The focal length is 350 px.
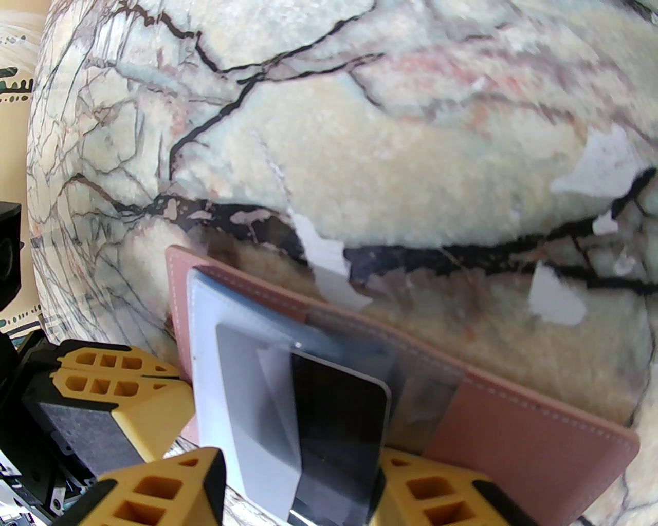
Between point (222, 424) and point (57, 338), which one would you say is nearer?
point (222, 424)

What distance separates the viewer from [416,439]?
7.7cm

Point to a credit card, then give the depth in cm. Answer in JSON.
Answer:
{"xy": [339, 410], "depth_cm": 7.8}

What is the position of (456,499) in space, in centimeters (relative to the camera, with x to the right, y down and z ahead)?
(3.4, 5.0, 5.4)

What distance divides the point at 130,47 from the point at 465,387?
193 millimetres

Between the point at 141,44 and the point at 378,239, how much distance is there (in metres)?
0.142

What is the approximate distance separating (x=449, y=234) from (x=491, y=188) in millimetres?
14

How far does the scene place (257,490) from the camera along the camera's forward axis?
112mm

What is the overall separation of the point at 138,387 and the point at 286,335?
0.262ft

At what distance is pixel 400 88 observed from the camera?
0.219 feet

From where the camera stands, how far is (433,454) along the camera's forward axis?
0.244 ft

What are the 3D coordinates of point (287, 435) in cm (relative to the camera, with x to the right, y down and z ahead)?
(-0.3, 4.9, 9.2)

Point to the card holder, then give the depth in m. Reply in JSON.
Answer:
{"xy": [514, 437], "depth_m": 0.059}

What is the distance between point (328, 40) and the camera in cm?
7.3

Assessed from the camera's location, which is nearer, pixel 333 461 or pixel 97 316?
pixel 333 461

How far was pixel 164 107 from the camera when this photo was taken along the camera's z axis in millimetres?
119

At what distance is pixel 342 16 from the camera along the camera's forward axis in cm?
6.9

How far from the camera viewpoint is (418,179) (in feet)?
0.229

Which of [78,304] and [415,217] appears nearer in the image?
[415,217]
